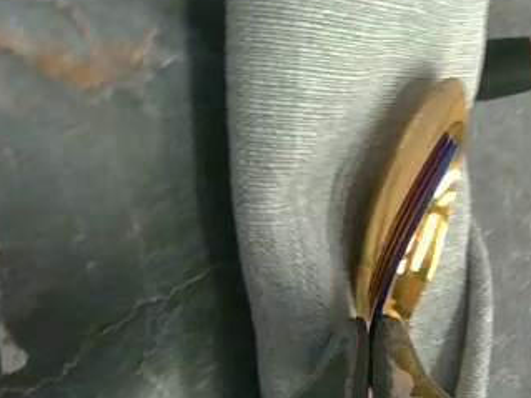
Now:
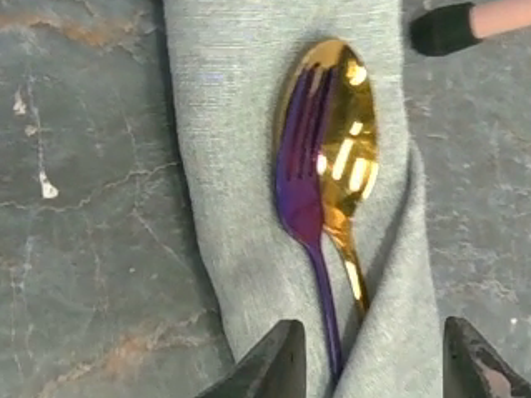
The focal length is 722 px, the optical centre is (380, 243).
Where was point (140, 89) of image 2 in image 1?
[153, 160]
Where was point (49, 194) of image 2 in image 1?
[11, 364]
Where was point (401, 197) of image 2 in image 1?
[463, 289]
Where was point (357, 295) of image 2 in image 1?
out of view
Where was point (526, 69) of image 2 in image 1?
out of view
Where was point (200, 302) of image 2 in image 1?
out of view
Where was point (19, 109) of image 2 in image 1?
out of view
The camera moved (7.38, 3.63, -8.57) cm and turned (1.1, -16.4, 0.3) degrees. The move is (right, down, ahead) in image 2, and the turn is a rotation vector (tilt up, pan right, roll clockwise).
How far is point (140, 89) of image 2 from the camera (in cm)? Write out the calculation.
Same point in image 1: (153, 160)
Lens distortion: small
Without the rotation = (153, 160) rotated by (-1.1, 16.4, -0.3) degrees = (367, 178)
Shift in x = 367 − 140 = 227 px
Pixels from centre = 367 − 380 = -13 px
Depth = (focal length × move right − pixels from centre × move ahead) / shift = (722 × 7.38 − (-13) × (-8.57)) / 227 = (5328.36 − 111.41) / 227 = 5216.95 / 227 = 23.0 cm
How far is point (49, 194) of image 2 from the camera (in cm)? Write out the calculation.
Same point in image 1: (11, 364)
Lens distortion: small
Without the rotation = (11, 364) rotated by (-1.1, 16.4, -0.3) degrees = (244, 368)
Shift in x = 244 − 49 = 195 px
Pixels from centre = 244 − 380 = -136 px
Depth = (focal length × move right − pixels from centre × move ahead) / shift = (722 × 7.38 − (-136) × (-8.57)) / 195 = (5328.36 − 1165.52) / 195 = 4162.84 / 195 = 21.3 cm
